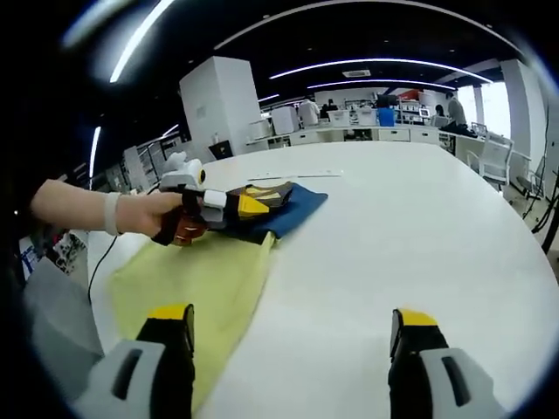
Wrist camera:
Query: Is it more than 82 mm from the camera to the spot at (431, 255)?
Result: yes
Query: What's the extra depth of the spot at (247, 149) beyond the spot at (424, 274)? No need to be exact.
Result: The spot at (247, 149) sits 2718 mm further back.
Query: If I'm looking through this camera, how far away is the spot at (404, 147)? No need to be exact.
Result: Depth: 658 mm.
